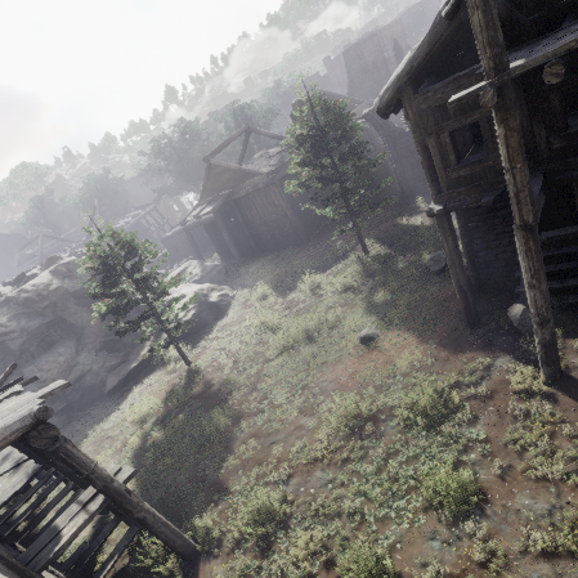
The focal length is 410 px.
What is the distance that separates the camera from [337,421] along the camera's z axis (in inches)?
488

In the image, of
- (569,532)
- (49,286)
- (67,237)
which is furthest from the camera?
(67,237)

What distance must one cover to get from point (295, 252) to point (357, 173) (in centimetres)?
928

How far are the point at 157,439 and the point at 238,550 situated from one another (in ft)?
23.9

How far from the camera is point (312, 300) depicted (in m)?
20.8

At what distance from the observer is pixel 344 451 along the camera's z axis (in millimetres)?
11179

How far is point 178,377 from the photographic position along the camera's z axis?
1985 centimetres

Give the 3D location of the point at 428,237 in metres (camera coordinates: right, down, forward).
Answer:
(7.16, -2.54, 21.48)

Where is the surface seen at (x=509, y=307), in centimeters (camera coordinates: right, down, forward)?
(736, 66, 1373)

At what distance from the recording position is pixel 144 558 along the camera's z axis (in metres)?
10.2

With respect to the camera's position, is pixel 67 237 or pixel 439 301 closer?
pixel 439 301

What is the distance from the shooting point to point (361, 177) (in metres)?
34.1

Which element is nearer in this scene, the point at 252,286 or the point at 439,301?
the point at 439,301

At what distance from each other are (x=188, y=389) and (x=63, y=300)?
1100 centimetres

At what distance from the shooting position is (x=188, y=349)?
22.3m

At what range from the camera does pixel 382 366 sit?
1387 cm

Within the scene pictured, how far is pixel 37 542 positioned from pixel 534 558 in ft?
32.7

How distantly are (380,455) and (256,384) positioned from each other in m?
7.01

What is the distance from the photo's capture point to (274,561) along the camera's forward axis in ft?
29.7

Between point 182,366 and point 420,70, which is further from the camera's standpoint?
point 182,366

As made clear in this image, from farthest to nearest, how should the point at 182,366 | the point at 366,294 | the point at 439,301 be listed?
the point at 182,366 → the point at 366,294 → the point at 439,301

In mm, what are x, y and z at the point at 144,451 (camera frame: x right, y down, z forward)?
(-5567, 6315, 15435)

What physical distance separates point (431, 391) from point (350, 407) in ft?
7.86
